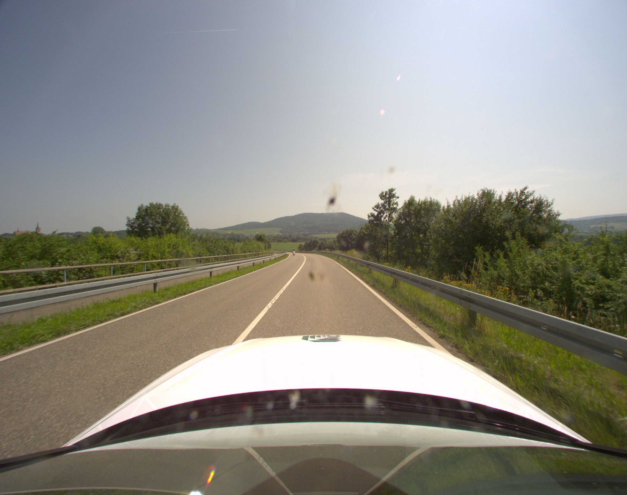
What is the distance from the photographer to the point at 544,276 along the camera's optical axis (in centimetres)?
561

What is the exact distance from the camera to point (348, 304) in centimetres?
606

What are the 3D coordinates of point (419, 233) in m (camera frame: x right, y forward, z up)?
(7.49, 17.32, 0.89)

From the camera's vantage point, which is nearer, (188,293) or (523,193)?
(188,293)

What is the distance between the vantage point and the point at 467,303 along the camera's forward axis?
401 cm

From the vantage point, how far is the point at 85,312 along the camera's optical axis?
4970 mm

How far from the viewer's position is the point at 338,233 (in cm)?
4950

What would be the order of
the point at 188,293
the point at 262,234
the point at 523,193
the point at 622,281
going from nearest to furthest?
1. the point at 622,281
2. the point at 188,293
3. the point at 523,193
4. the point at 262,234

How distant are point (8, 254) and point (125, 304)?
22.0ft

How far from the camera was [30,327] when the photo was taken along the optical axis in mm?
4094

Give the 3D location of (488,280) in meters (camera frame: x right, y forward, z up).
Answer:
(4.96, 6.81, -0.97)

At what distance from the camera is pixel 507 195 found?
9.51m

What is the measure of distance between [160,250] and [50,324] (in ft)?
40.0

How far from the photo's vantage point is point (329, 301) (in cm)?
642

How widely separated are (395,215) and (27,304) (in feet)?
67.9

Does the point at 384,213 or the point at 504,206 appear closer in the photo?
the point at 504,206

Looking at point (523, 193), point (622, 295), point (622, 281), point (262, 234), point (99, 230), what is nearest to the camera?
point (622, 295)

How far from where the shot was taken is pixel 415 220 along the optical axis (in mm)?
18129

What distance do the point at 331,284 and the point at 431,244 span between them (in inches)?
213

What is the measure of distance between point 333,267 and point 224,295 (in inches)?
421

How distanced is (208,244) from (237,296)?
1655cm

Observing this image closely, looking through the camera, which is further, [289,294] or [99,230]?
[99,230]

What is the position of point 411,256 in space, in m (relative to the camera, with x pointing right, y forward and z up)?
(7.69, 19.29, -0.84)
